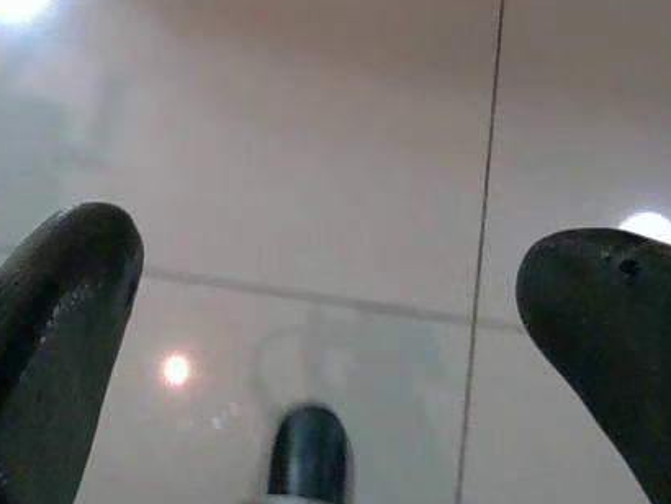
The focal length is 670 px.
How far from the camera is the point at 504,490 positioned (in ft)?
2.03

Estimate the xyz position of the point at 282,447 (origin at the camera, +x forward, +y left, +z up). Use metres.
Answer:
(0.566, 0.045, -0.163)

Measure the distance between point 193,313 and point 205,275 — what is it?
0.04 m

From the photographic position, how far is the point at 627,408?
8.6 cm

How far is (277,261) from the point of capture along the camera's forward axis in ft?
2.07

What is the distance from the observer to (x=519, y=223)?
667 millimetres

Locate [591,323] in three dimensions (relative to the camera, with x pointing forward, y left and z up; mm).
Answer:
(90, -34, -9)

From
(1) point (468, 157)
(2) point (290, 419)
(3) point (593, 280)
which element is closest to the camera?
(3) point (593, 280)

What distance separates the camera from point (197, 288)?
0.62 metres

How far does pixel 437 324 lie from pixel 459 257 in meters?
0.07

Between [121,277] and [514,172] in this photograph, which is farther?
[514,172]

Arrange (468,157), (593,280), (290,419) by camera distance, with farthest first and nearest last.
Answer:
1. (468,157)
2. (290,419)
3. (593,280)

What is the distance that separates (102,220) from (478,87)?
65.0 cm

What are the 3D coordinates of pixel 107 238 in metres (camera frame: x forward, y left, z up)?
(0.091, 0.031, 0.002)

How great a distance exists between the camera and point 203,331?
2.008 feet

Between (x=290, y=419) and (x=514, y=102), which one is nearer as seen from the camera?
(x=290, y=419)

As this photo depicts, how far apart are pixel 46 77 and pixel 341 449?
450 millimetres

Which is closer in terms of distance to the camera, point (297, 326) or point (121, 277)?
point (121, 277)

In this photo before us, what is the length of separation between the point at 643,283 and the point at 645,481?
2.5 centimetres

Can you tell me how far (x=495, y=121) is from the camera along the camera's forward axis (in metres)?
0.69

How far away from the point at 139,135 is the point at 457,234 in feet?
1.06

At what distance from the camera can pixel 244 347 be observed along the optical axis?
61.4cm

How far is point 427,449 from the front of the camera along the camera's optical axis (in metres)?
0.62
